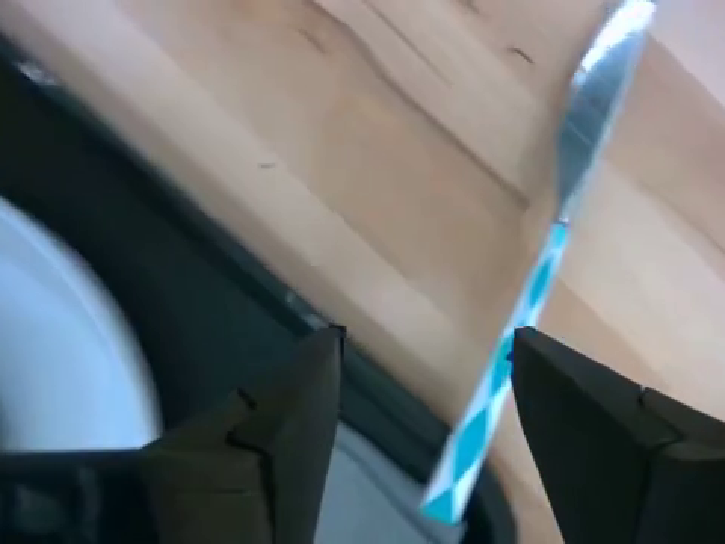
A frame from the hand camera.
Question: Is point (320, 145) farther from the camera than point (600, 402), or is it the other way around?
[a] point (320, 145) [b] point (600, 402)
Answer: a

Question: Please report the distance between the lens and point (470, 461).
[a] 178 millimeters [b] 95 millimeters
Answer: a

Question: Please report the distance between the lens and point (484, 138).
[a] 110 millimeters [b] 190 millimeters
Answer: b

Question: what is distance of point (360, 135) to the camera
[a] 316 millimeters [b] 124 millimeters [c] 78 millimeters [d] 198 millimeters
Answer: d

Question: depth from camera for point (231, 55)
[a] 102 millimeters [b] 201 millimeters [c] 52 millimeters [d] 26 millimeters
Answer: b

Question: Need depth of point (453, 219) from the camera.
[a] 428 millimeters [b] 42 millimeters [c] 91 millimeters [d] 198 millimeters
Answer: d

